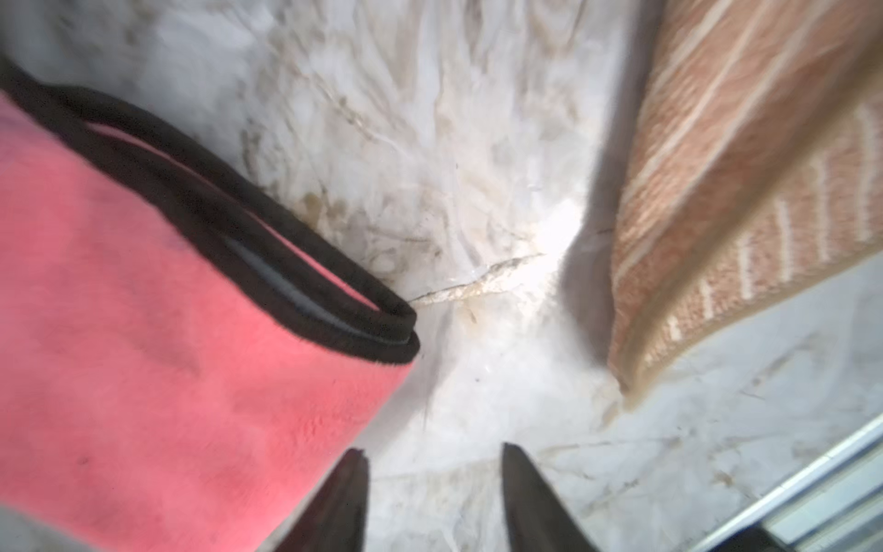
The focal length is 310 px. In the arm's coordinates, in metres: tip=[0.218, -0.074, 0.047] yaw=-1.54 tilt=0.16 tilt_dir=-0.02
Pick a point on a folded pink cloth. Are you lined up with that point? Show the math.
Folded pink cloth: at (167, 334)
Going straight down, the gripper lands at: (437, 382)
Gap right in the picture ≈ -0.085 m
Gap up in the picture ≈ 0.033 m
Picture right, in the arm's axes = (cos(yaw), sin(yaw)) = (cos(-1.54), sin(-1.54)) = (0.031, -1.000)
Picture up, in the arm's axes = (-sin(yaw), cos(yaw)) = (1.000, 0.031)
Move = gap right * picture right + gap up * picture up = -0.085 * (0.031, -1.000) + 0.033 * (1.000, 0.031) = (0.030, 0.086) m
New position = tip + move = (0.218, -0.074) + (0.030, 0.086) = (0.248, 0.012) m
Length of the move = sqrt(0.030^2 + 0.086^2) = 0.091 m
Lined up (within 0.02 m)? 0.091 >= 0.02, so no
